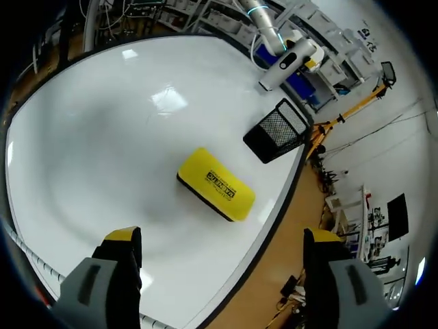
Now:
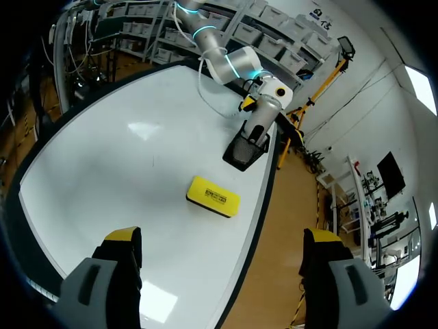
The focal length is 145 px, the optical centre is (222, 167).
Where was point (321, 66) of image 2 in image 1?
[360, 85]
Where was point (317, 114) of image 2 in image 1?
[343, 133]
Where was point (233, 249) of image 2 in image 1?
[223, 266]
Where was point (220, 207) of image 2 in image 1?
[223, 203]
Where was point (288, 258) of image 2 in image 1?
[275, 272]
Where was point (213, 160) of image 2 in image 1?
[229, 137]
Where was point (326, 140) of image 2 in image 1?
[344, 163]
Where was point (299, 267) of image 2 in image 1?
[283, 285]
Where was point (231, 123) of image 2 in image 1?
[263, 103]
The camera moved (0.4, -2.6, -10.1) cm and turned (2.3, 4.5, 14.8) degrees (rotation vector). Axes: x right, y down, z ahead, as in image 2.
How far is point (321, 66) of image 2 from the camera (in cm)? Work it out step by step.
Same point in image 1: (360, 85)
Lens distortion: too large to triangulate
Depth by eye ≈ 111.0 cm
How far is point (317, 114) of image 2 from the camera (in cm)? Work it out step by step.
Same point in image 1: (343, 133)
Lens distortion: too large to triangulate
Depth by eye ≈ 188.4 cm
